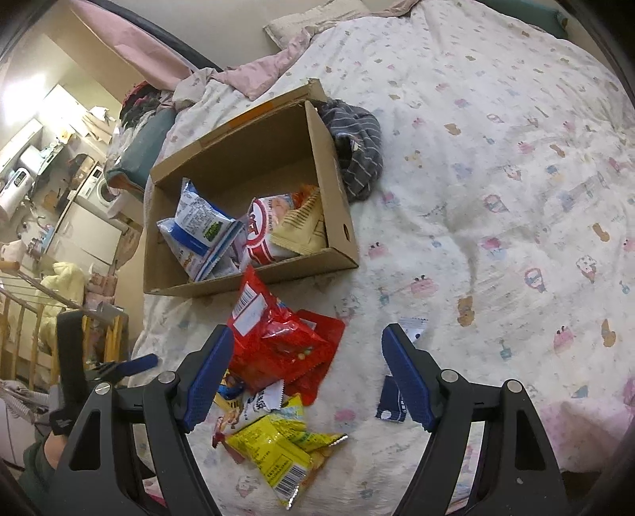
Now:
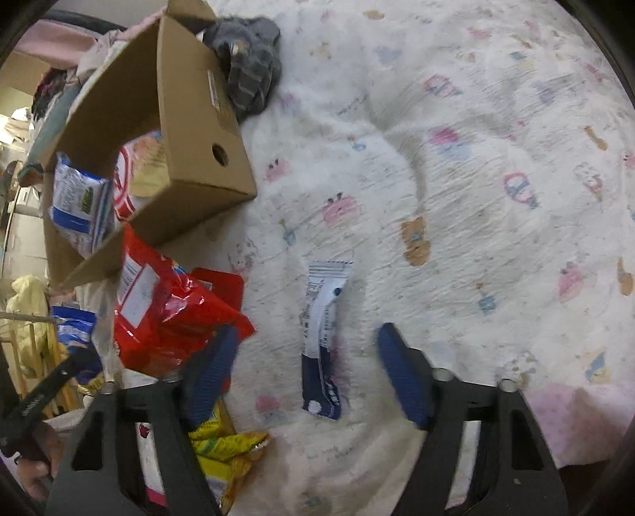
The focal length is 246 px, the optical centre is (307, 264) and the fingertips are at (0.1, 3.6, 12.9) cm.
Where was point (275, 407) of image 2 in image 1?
[351, 418]
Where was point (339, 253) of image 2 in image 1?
[418, 314]
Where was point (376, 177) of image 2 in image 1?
[446, 267]
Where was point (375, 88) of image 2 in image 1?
[451, 201]
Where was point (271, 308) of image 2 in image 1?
[363, 346]
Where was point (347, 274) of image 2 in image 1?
[424, 326]
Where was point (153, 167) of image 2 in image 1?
[292, 226]
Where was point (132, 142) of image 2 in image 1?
[267, 197]
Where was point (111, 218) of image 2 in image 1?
[227, 251]
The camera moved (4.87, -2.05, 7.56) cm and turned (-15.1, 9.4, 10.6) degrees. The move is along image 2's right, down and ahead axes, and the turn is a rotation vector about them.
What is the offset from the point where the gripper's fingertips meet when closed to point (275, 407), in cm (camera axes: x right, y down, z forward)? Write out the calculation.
In image 1: (351, 418)
Lens distortion: too large to triangulate
Depth by eye ≈ 14.8 cm
Right of the camera ≈ -2.2 cm
Down from the camera ≈ 9.9 cm
Offset = (right, down, depth) − fingertips = (-2.2, 9.9, 14.8) − (0.1, 3.6, 12.9) = (-2.3, 6.3, 1.9) cm
Between the fingers? no
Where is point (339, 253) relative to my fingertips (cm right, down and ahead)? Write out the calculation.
In image 1: (418, 314)
Lens distortion: too large to triangulate
Depth by eye ≈ 14.5 cm
Right of the camera = (x − centre x) × depth ÷ focal length = (339 − 307) × 14.5 ÷ 246 = 1.9 cm
Down from the camera = (y − centre y) × depth ÷ focal length = (253 − 264) × 14.5 ÷ 246 = -0.6 cm
Offset = (right, down, depth) − fingertips = (1.9, -0.6, 14.5) − (0.1, 3.6, 12.9) = (1.8, -4.2, 1.6) cm
Between the fingers? no
